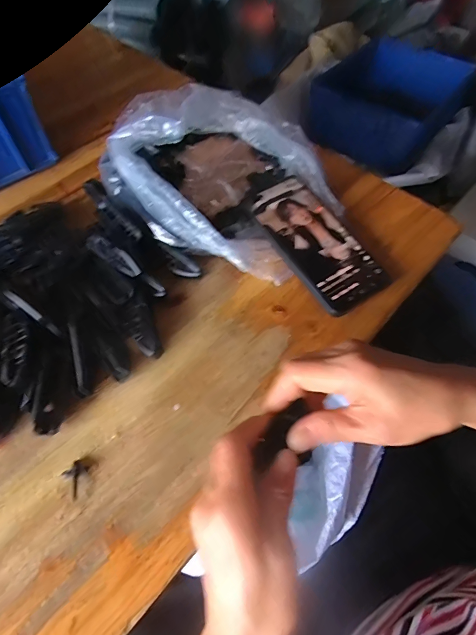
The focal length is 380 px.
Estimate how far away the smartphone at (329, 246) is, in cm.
39.8
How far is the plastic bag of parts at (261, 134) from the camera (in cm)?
42.2
